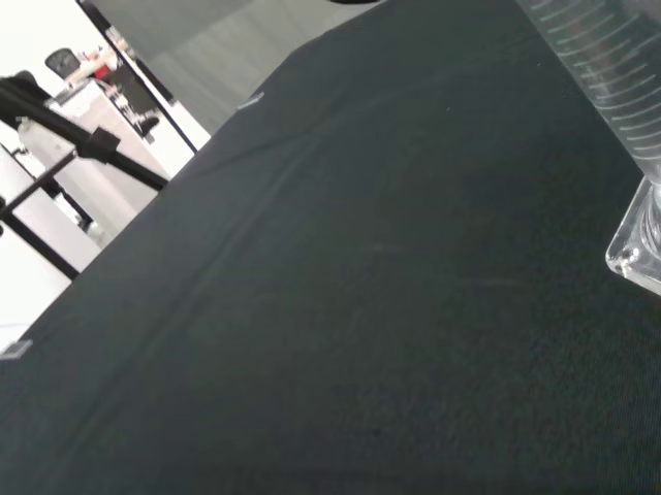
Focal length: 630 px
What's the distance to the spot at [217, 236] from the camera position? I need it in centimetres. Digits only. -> 50.8
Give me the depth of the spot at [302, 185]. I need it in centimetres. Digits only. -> 49.2
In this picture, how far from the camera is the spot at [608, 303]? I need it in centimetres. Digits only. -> 23.0
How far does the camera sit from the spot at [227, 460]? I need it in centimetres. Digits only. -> 28.2
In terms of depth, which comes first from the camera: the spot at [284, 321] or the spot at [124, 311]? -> spot at [284, 321]
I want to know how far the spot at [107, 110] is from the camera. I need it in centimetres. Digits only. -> 259.6
